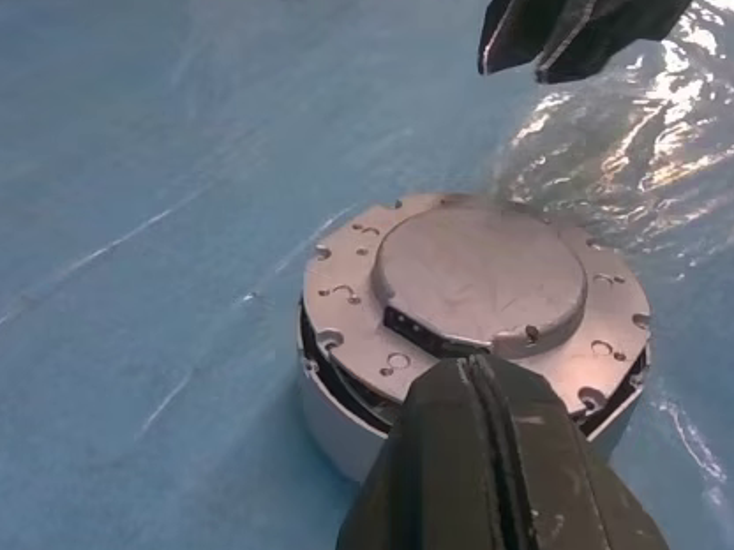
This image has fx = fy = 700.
**Depth order question: does the motor housing at (334, 413) come after the surface at (92, 60) going away from the camera? (Y/N)**
N

**What's the camera's distance to the surface at (618, 129), in cm?**
That's 34.3 centimeters.

**Distance from the surface at (440, 346) to the motor housing at (334, 413), in cm?**
2.9 centimeters

**Guess how far the surface at (440, 346) is from the lens. Give it in cm.**
The camera is 15.5 centimeters from the surface at (440, 346).

**The surface at (417, 388) — depth, in cm?**
Its depth is about 8.4 centimeters.

**From where this photo was taken, how far away is the surface at (593, 173), in cm?**
That's 30.9 centimeters.

